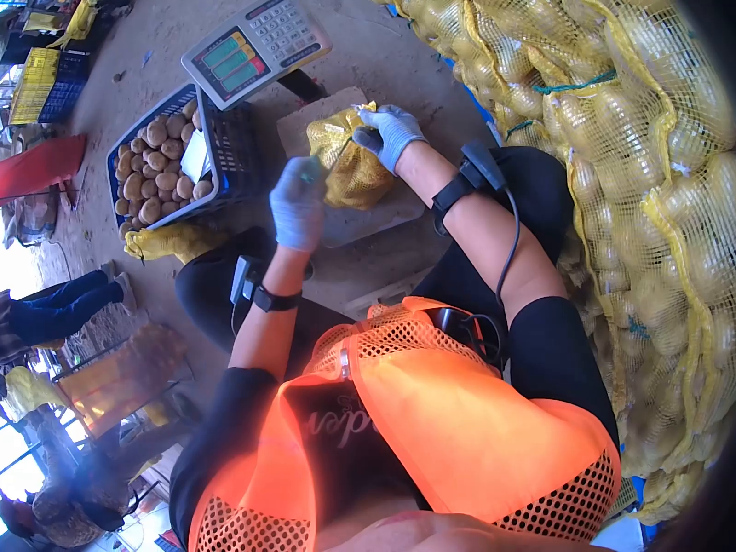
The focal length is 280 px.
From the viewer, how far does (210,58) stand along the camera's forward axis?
1.114 ft

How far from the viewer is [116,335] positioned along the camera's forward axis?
1.24 metres

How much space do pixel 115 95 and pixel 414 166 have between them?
5.493ft

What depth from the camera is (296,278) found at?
375 millimetres

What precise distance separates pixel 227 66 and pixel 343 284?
2.274 feet

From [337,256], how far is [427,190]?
1.838ft

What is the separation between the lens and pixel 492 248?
30.6cm

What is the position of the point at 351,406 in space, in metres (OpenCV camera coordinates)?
(-0.013, 0.131, 0.264)

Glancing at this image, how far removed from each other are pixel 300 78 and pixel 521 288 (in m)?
0.60

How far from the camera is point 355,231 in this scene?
733mm

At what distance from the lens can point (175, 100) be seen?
0.54 m

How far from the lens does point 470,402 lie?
190 millimetres

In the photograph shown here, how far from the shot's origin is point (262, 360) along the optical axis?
36.0 centimetres

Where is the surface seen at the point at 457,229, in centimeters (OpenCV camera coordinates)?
(11.0, -5.5, 32.9)

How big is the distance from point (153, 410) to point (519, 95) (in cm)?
207.5

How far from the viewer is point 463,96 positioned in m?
0.65

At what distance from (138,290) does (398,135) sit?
145.5 centimetres

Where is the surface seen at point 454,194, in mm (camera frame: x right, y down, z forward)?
(101, -92, 308)
